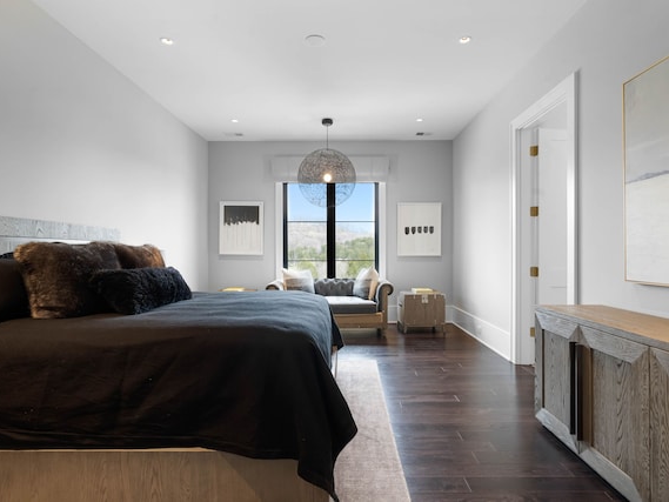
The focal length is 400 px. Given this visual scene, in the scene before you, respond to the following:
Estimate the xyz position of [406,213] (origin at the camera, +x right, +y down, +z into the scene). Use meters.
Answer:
(1.10, -0.57, 6.09)

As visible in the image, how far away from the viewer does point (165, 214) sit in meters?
4.75

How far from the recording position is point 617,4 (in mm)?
2321

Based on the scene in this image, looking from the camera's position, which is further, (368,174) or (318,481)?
(368,174)

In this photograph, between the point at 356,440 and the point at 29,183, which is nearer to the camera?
the point at 356,440

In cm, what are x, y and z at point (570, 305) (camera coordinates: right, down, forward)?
(156, 36, 260)

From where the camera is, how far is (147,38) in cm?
318

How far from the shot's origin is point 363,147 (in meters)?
6.12

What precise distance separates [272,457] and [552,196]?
11.3 feet

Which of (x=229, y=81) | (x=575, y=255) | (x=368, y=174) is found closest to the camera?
(x=575, y=255)

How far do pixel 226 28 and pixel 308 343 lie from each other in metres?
2.55

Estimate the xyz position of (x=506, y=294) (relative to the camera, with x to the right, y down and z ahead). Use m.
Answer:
(1.78, 0.45, 4.10)

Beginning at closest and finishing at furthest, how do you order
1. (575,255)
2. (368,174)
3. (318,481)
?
(318,481), (575,255), (368,174)

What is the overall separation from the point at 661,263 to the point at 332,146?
479 centimetres

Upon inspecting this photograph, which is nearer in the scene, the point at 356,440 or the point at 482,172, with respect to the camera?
the point at 356,440

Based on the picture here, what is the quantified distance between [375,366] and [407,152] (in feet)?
11.7

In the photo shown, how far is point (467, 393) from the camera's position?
3.07 meters

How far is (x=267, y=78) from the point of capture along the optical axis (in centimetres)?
389

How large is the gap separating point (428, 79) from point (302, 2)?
5.35 feet

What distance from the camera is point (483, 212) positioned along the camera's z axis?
4752mm

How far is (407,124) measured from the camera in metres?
5.28

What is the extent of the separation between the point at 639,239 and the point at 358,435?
192cm

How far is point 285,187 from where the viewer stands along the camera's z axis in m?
6.31
